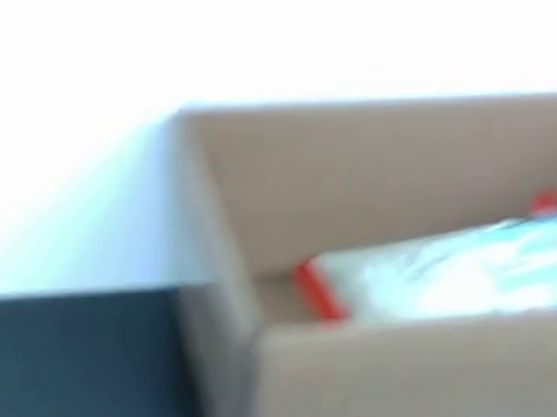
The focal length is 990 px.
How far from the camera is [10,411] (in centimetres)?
59.4

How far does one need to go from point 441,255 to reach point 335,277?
0.076m

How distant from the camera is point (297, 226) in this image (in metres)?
0.675

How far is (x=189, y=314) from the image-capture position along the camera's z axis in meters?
0.649

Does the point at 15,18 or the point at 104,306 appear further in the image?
the point at 104,306

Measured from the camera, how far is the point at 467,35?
647mm

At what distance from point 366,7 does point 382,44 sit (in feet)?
0.093

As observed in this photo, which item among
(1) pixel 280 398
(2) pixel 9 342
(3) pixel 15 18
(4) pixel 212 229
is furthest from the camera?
(2) pixel 9 342

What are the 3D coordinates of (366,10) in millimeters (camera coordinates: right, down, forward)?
(54, -123, 625)

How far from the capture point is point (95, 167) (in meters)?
0.647

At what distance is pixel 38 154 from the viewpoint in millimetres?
634

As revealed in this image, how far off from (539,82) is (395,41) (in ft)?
0.361

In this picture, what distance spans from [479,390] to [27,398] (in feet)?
0.944

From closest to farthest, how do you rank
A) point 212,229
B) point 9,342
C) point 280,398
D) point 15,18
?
point 280,398 → point 212,229 → point 15,18 → point 9,342

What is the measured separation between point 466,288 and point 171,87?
0.729 ft

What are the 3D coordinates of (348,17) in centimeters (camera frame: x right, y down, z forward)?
(4.3, -11.9, 62.5)

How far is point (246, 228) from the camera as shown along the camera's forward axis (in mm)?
668

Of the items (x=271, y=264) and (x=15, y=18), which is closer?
(x=15, y=18)

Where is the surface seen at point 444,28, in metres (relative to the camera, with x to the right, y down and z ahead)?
(0.106, -0.115, 0.641)

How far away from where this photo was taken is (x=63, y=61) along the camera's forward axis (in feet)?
1.984

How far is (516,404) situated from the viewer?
477 mm

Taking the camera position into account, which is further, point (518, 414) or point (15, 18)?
point (15, 18)

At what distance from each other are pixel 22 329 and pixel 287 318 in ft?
0.585
